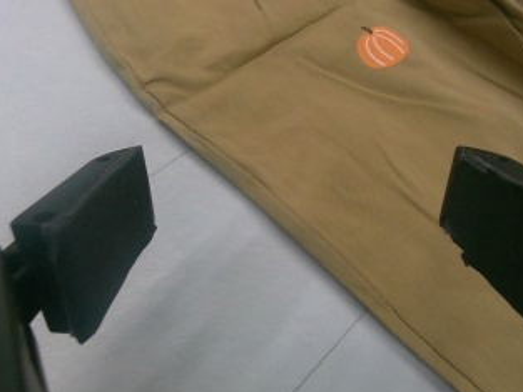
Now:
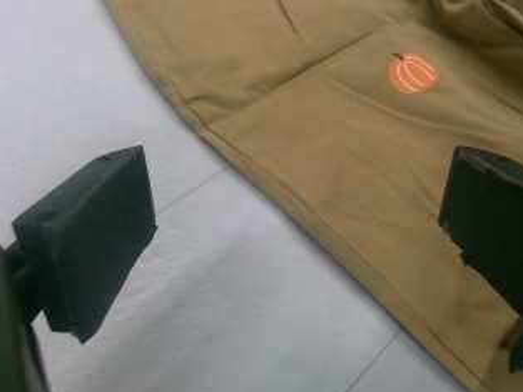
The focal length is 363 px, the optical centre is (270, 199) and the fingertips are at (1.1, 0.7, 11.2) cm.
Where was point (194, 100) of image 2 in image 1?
[152, 83]
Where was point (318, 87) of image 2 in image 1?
[283, 65]
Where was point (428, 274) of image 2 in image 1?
[395, 254]
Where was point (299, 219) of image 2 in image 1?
[261, 202]
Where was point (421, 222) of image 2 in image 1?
[389, 200]
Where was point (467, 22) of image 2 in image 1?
out of view
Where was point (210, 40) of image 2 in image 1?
[169, 20]
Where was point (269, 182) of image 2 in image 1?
[230, 165]
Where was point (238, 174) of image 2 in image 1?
[197, 157]
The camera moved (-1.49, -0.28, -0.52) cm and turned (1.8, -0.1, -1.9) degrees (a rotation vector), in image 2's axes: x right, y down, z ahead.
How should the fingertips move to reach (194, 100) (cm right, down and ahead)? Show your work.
Match in image 1: (152, 83)
Lens distortion: small
Without the rotation = (152, 83) rotated by (-1.8, 0.1, 1.9) degrees = (158, 92)
Disparity in x = 158 - 194 = -36 px
Pixels from centre = 158 - 270 = -112 px
Depth = (focal length · move right - pixels from centre · move ahead) / disparity = (363 · (-1.49) - (-112) · (-0.52)) / (-36) = (-540.87 - 58.24) / (-36) = -599.11 / (-36) = 16.6 cm
Right of the camera = (x - centre x) · depth / focal length = (194 - 270) · 16.6 / 363 = -3.5 cm
Down from the camera = (y - centre y) · depth / focal length = (100 - 199) · 16.6 / 363 = -4.5 cm
From the fingertips = (right, down, depth) - fingertips = (-3.5, -4.5, 16.6) - (1.1, 0.7, 11.2) = (-4.6, -5.2, 5.4) cm
Between the fingers? no
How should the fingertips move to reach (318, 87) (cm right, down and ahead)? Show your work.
Match in image 1: (283, 65)
Lens distortion: small
Without the rotation = (283, 65) rotated by (-1.8, 0.1, 1.9) degrees = (288, 78)
Disparity in x = 288 - 318 = -30 px
Pixels from centre = 288 - 270 = 18 px
Depth = (focal length · move right - pixels from centre · move ahead) / disparity = (363 · (-1.49) - 18 · (-0.52)) / (-30) = (-540.87 - (-9.36)) / (-30) = -531.51 / (-30) = 17.7 cm
Right of the camera = (x - centre x) · depth / focal length = (318 - 270) · 17.7 / 363 = 2.3 cm
Down from the camera = (y - centre y) · depth / focal length = (87 - 199) · 17.7 / 363 = -5.5 cm
From the fingertips = (right, down, depth) - fingertips = (2.3, -5.5, 17.7) - (1.1, 0.7, 11.2) = (1.2, -6.2, 6.5) cm
Between the fingers? no
